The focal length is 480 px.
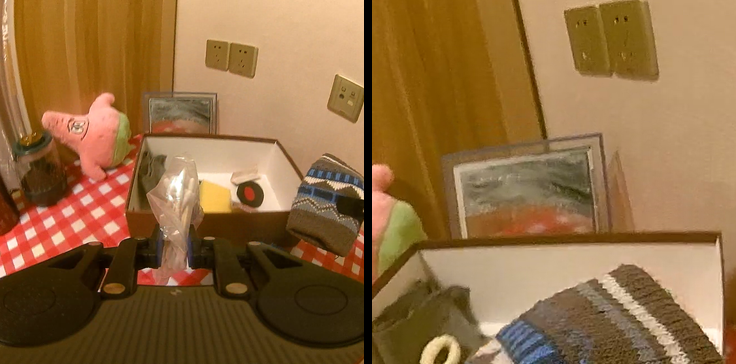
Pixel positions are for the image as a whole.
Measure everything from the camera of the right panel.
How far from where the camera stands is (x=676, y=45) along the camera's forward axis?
0.47m

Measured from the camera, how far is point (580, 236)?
482 millimetres

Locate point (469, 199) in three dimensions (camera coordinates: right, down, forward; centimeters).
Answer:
(-11.1, 2.1, 64.5)

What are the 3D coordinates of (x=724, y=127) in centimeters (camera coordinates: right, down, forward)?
(16.0, -5.7, 44.4)

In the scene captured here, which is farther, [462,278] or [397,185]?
[397,185]

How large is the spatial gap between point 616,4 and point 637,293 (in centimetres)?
44.7

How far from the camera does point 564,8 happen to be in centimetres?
63.2

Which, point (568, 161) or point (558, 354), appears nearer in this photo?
point (558, 354)

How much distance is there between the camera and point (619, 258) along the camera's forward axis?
1.565ft

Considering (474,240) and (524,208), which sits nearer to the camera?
(474,240)

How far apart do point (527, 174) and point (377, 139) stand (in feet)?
0.76

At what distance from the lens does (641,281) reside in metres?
0.15

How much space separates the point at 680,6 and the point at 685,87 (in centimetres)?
8.4

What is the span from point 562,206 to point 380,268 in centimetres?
24.5

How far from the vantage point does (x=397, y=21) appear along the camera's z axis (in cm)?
65.7

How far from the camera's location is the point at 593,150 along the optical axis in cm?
61.1

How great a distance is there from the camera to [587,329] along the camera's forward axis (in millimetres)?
127
